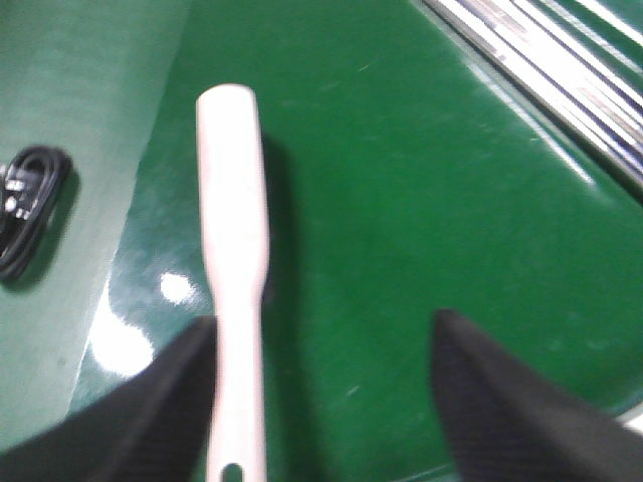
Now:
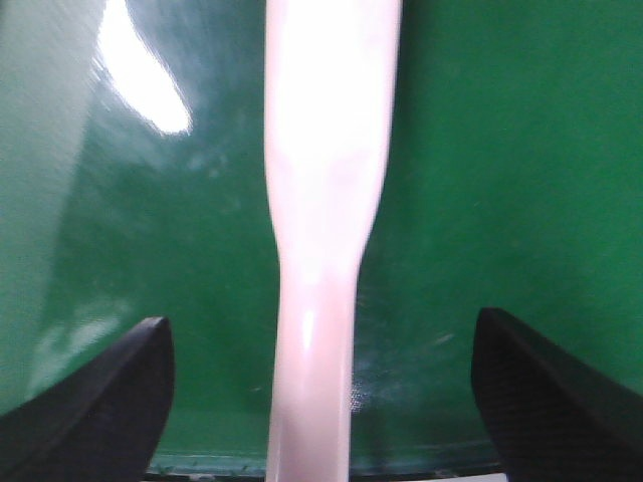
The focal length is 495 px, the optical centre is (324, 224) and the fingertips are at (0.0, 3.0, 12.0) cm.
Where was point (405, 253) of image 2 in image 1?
[311, 331]
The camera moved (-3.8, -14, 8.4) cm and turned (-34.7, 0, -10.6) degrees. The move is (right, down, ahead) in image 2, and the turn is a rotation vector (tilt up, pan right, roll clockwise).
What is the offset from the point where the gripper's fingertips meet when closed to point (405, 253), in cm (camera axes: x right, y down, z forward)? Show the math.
Match in image 1: (311, 331)
Lens distortion: small
Corrected for the turn = (311, 331) rotated by (34.7, 0, 10.6) degrees = (319, 16)
Disparity in y = 16 − 253 = -237 px
Pixels from centre = 16 − 224 = -208 px
Depth = (focal length × move down − pixels from centre × move ahead) ÷ disparity = (495 × (-14) − (-208) × 8.4) ÷ (-237) = (-6930 − (-1747.2)) ÷ (-237) = -5182.8 ÷ (-237) = 21.9 cm
Right of the camera = (x − centre x) × depth ÷ focal length = (405 − 324) × 21.9 ÷ 495 = 3.6 cm
Down from the camera = (y − centre y) × depth ÷ focal length = (253 − 224) × 21.9 ÷ 495 = 1.3 cm
From the fingertips = (right, down, depth) − fingertips = (3.6, 1.3, 21.9) − (0.0, 3.0, 12.0) = (3.6, -1.7, 9.9) cm
Between the fingers? no
